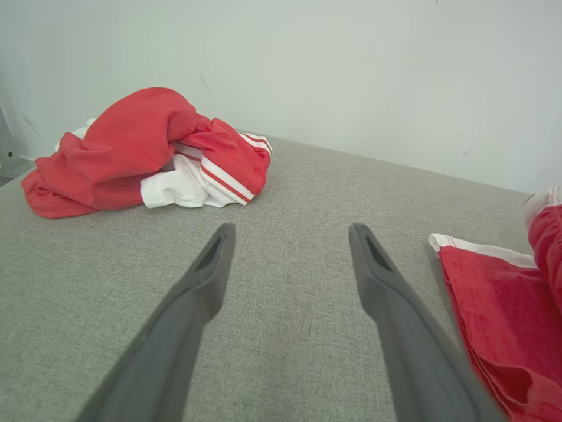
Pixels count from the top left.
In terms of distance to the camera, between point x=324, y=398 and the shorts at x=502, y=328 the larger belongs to the shorts at x=502, y=328.
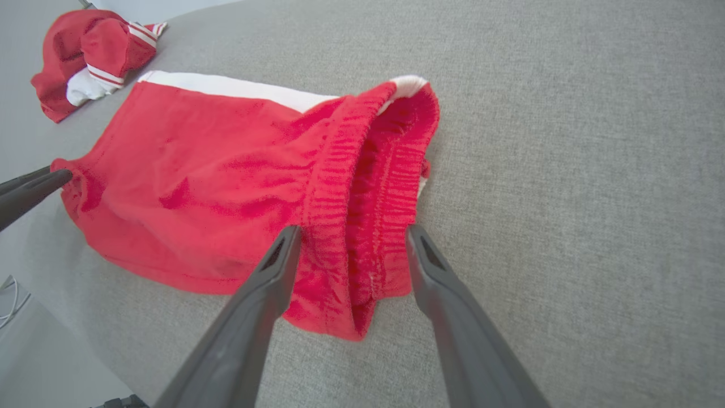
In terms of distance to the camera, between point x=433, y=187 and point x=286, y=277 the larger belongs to point x=433, y=187.
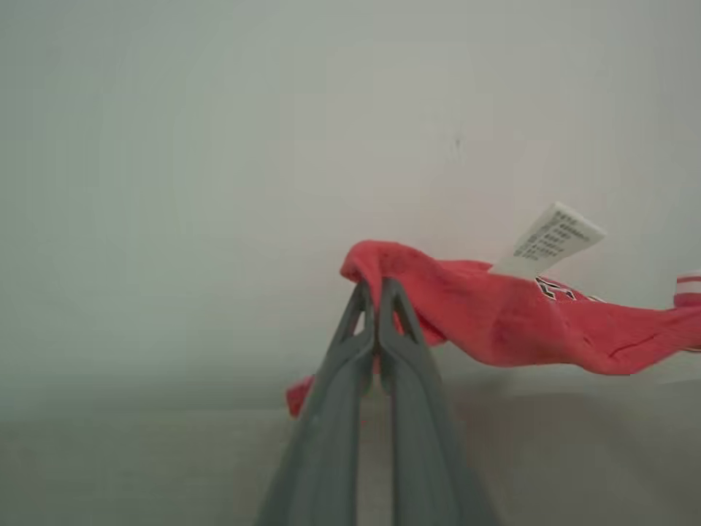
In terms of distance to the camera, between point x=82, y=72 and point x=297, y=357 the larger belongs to point x=297, y=357.
